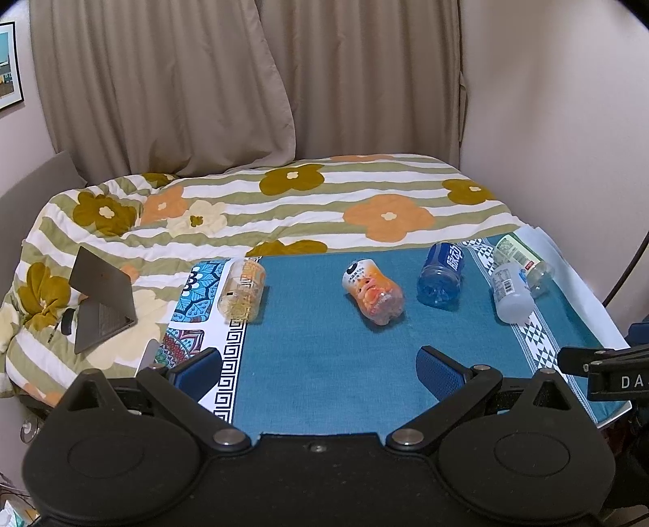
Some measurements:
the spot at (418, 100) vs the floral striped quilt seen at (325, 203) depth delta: 0.264 m
